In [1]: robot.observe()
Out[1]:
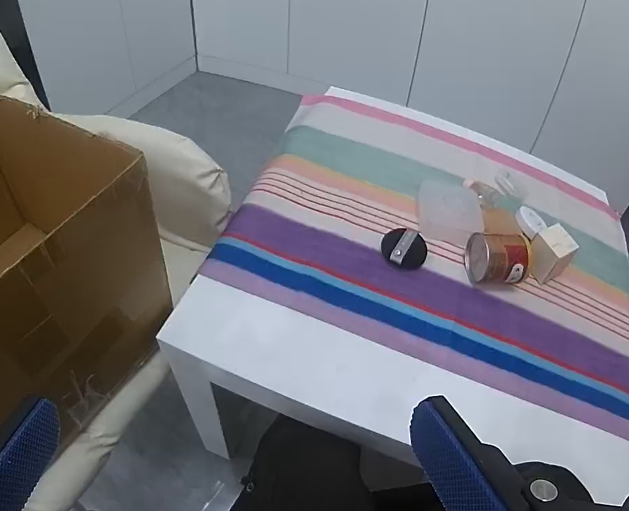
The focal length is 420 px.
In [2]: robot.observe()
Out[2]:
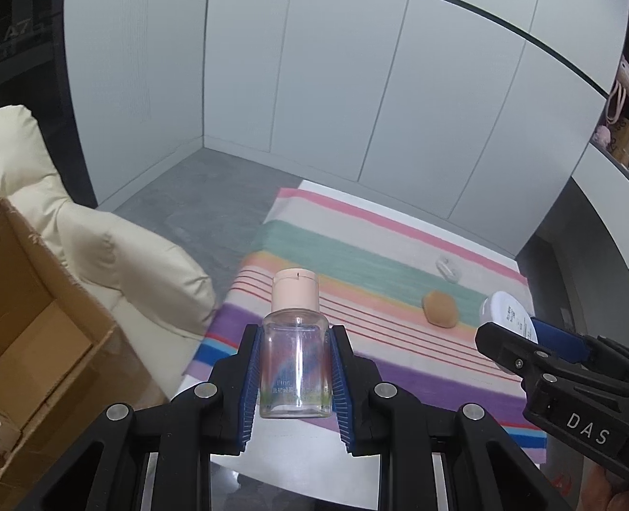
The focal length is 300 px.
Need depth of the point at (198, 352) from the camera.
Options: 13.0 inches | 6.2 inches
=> 13.0 inches
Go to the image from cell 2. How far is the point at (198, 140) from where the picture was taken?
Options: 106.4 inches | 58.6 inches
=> 58.6 inches
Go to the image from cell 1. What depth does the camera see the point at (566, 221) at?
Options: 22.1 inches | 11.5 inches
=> 22.1 inches
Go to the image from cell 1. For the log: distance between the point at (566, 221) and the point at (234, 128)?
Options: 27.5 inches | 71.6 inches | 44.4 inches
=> 44.4 inches
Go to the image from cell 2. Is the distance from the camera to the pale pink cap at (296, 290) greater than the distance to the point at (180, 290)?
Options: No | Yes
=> No
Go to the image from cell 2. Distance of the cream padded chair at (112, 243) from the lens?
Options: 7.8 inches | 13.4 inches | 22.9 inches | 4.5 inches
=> 13.4 inches
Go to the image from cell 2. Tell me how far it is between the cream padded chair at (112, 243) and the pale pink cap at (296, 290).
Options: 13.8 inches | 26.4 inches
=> 13.8 inches
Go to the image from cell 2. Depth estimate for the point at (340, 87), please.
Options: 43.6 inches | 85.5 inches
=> 43.6 inches
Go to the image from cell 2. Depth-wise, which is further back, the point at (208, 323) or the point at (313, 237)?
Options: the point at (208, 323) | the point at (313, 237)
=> the point at (313, 237)
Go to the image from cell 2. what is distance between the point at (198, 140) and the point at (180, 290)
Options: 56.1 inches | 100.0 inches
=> 56.1 inches
